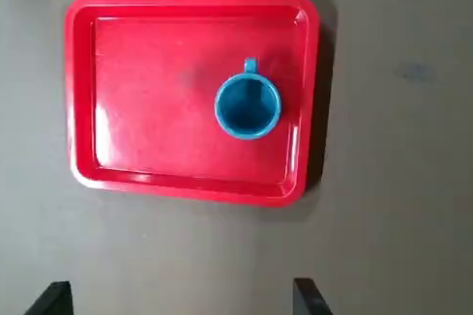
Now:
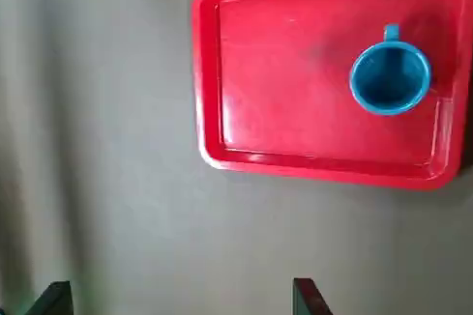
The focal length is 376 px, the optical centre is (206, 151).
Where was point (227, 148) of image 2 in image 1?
[102, 166]
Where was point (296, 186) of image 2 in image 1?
[168, 204]
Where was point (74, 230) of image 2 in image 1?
out of view
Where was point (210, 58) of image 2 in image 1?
[83, 75]
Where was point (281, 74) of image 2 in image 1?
[155, 96]
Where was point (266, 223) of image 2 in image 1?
[140, 242]
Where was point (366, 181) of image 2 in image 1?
[230, 199]
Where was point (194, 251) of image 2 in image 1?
[65, 275]
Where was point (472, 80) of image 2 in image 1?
[315, 112]
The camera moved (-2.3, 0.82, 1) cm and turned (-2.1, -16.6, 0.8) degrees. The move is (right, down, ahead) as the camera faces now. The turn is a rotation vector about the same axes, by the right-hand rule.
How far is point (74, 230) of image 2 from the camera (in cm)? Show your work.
Same point in image 1: out of view, so can't triangulate
Estimated depth: about 79.7 cm
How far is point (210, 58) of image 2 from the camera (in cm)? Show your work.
Same point in image 1: (83, 75)
Lens distortion: small
Corrected for the turn = (83, 75) rotated by (2.1, 16.6, -0.8) degrees = (194, 66)
Shift in x = 194 - 210 = -16 px
Pixels from centre = 194 - 206 = -12 px
Depth = (focal length * move right - pixels from centre * move ahead) / shift = (376 * (-2.3) - (-12) * 1) / (-16) = (-864.8 - (-12)) / (-16) = -852.8 / (-16) = 53.3 cm
